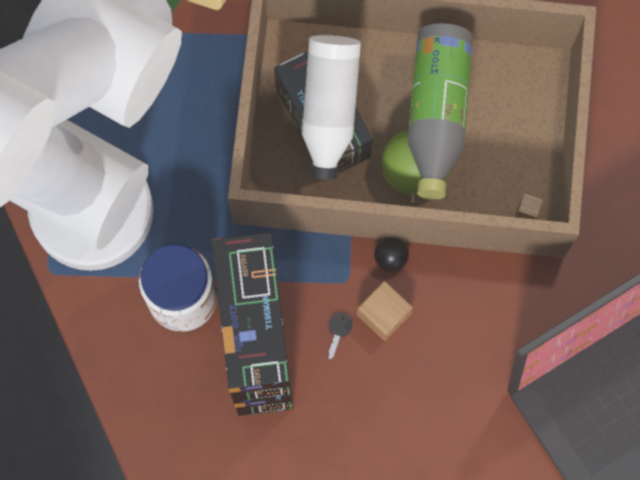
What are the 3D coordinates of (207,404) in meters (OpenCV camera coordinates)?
(-0.126, 0.184, 2.011)

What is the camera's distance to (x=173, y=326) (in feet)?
6.547

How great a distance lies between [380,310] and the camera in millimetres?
1990

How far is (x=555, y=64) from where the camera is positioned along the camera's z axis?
2.094 meters

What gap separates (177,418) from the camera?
2008mm

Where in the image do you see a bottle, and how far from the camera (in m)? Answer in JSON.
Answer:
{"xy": [330, 101], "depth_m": 1.925}

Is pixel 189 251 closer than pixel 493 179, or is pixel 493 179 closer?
pixel 189 251

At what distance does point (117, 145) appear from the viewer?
81.74 inches

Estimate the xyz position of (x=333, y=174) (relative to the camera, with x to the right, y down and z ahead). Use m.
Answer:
(0.015, -0.072, 1.965)

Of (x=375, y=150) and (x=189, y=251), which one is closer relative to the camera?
(x=189, y=251)

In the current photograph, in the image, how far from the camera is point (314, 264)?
6.710 ft

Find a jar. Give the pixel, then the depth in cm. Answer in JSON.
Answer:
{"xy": [178, 287], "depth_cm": 191.0}

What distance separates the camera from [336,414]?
6.589 feet

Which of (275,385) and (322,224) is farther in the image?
(322,224)

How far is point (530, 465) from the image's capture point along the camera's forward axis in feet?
6.548

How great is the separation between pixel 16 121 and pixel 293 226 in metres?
0.645

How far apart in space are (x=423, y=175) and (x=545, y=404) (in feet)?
0.966

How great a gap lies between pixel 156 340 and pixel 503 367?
39.3 cm

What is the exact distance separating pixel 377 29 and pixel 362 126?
6.31 inches
